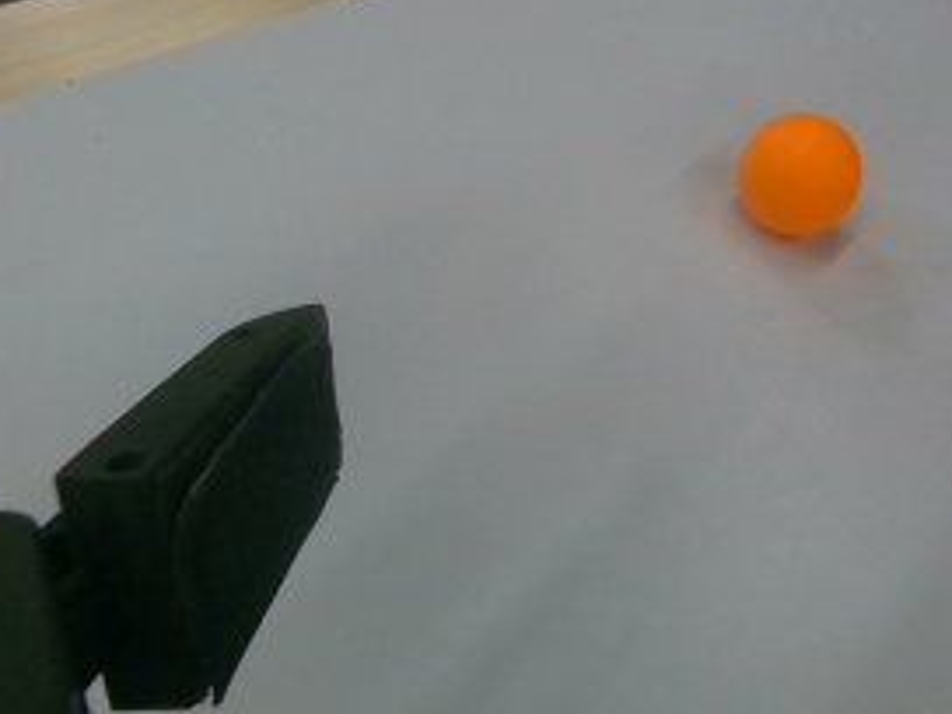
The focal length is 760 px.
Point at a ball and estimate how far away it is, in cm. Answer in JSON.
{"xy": [799, 176], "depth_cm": 23.7}
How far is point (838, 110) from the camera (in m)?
0.31
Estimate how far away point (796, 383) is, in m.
0.22
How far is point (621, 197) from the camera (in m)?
0.27
